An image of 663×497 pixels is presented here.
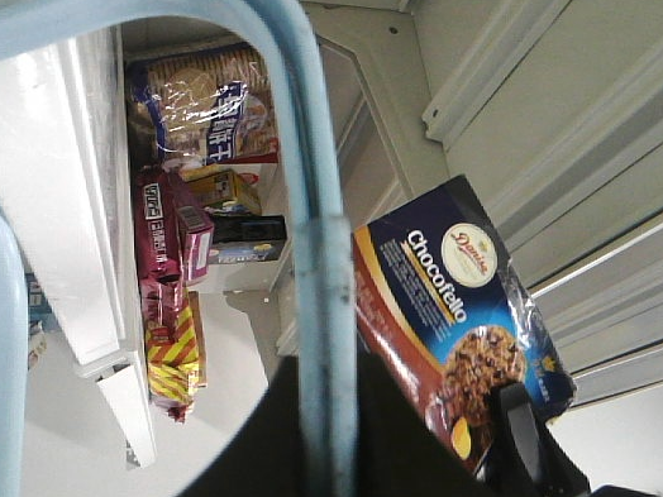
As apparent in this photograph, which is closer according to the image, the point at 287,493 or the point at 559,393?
the point at 287,493

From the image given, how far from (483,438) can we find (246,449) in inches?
12.55

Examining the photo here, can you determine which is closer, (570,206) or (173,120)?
(570,206)

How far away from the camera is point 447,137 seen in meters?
0.558

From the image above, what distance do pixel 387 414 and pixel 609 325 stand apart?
776 mm

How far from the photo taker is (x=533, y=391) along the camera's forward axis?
38.6 centimetres

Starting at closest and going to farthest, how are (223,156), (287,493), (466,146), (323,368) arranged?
(287,493) → (323,368) → (466,146) → (223,156)

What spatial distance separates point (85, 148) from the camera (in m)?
0.198

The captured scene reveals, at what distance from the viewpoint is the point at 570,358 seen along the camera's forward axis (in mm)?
856

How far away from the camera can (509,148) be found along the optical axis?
461mm

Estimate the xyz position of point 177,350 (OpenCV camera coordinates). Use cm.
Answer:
(-20.6, 13.8, 84.1)

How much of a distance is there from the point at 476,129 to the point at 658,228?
21.7 cm

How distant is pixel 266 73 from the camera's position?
628 mm

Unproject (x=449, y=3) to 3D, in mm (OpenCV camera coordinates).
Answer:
(104, -216, 546)

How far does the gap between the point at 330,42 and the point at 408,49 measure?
0.075m

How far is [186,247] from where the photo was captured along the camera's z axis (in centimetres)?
69.8

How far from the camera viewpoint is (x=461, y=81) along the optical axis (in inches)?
19.72
